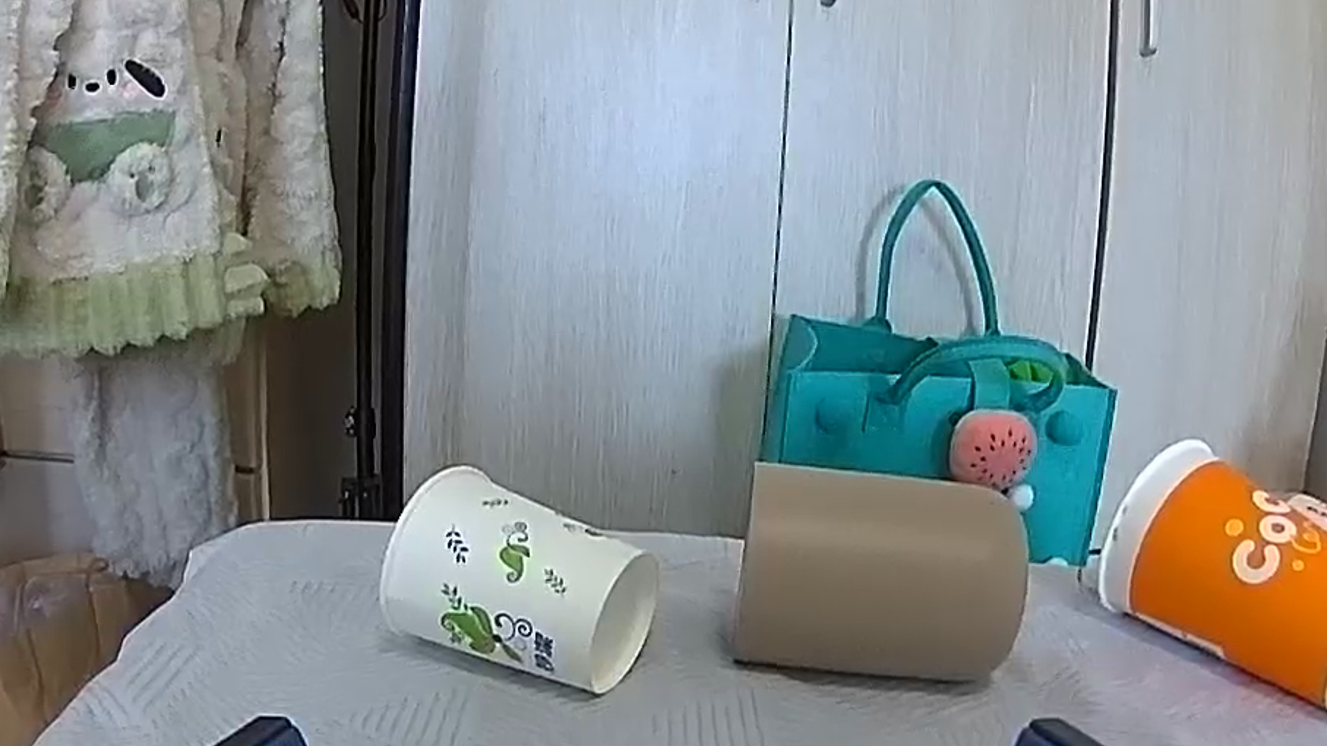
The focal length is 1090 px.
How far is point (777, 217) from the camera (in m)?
1.003
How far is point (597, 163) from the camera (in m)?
0.972
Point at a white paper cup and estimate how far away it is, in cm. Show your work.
Position in the image: (493, 577)
Edge pixels: (493, 663), (545, 508)
Apparent size = sqrt((545 - 493)**2 + (663 - 508)**2) = 163 px
True size ~ 5.6 cm
Depth = focal length * true size / apparent size = 1090 * 5.6 / 163 = 37.4 cm
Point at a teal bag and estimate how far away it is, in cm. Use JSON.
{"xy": [868, 398], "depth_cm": 84.9}
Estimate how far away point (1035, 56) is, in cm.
99.0
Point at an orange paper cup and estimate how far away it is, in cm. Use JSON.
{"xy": [1209, 556], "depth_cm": 41.0}
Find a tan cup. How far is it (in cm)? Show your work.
Position in the image: (884, 577)
Edge pixels: (873, 674), (894, 476)
Apparent size = sqrt((894 - 873)**2 + (674 - 476)**2) = 199 px
True size ~ 7.2 cm
Depth = focal length * true size / apparent size = 1090 * 7.2 / 199 = 39.4 cm
